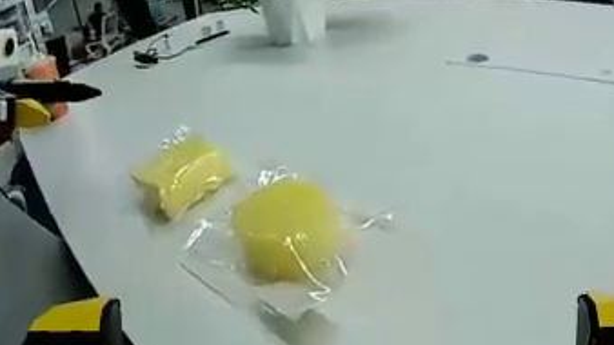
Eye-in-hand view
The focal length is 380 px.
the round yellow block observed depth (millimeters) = 257
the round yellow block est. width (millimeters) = 79
